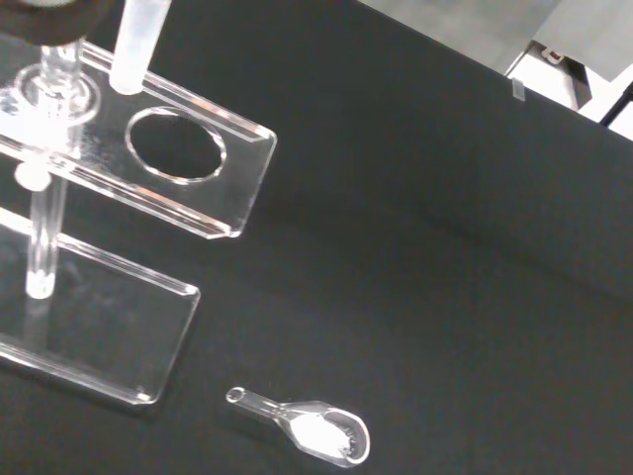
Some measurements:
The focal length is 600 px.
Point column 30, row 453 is 0.000 metres above the tabletop.
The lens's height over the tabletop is 0.399 metres.
